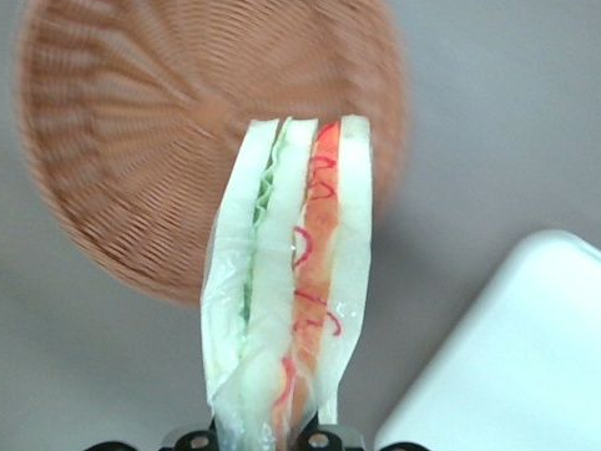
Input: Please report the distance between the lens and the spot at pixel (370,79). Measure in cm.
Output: ~34.3 centimetres.
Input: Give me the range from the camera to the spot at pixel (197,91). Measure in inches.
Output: ~15.4 inches.
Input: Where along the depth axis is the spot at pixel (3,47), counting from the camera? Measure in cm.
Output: ~42.1 centimetres.
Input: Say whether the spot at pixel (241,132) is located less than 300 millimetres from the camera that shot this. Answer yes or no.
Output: No.
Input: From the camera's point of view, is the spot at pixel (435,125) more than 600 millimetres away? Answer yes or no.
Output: No.
